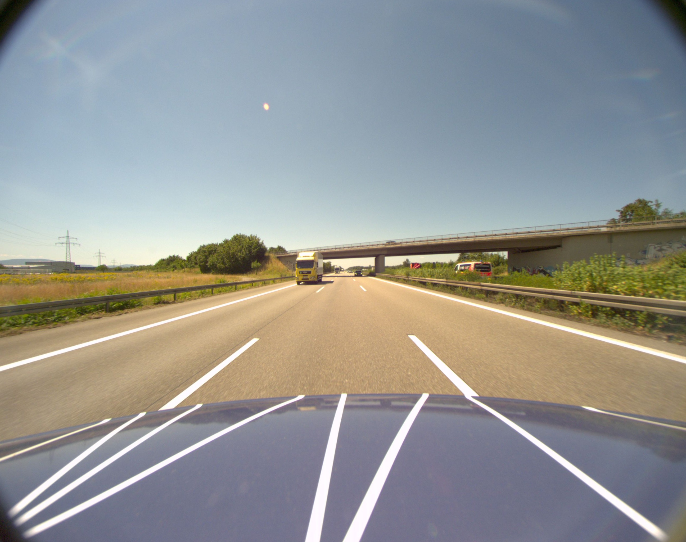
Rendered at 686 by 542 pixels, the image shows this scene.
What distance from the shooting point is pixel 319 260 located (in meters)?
30.0

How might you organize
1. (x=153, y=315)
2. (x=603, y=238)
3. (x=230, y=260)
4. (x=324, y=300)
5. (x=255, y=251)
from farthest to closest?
(x=255, y=251)
(x=230, y=260)
(x=603, y=238)
(x=324, y=300)
(x=153, y=315)

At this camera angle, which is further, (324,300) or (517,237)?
(517,237)

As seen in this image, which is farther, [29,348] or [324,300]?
[324,300]

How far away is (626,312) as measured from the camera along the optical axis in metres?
5.56

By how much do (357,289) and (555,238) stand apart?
30972mm

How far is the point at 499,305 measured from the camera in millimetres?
9774

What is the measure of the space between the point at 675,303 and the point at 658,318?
423 millimetres

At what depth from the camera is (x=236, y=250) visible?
2554 inches

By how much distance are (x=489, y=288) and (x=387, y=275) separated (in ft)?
88.2

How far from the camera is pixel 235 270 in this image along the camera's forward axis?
2536 inches

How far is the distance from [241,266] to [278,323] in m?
62.4

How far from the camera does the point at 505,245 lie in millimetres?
36309

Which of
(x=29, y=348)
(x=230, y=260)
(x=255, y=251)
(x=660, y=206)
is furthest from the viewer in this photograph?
(x=255, y=251)

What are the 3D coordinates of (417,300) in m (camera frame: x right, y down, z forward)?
(3.80, 1.36, 12.44)

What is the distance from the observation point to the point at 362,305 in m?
11.0

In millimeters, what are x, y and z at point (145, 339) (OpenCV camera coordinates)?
(-5295, 1741, 6429)

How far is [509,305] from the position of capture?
9.16 meters

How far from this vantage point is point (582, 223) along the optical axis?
29.6 meters

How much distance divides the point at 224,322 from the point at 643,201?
61.5 meters

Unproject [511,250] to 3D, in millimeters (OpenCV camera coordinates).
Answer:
(28285, -3895, 40813)

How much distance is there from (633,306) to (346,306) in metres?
8.53

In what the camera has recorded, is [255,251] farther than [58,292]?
Yes
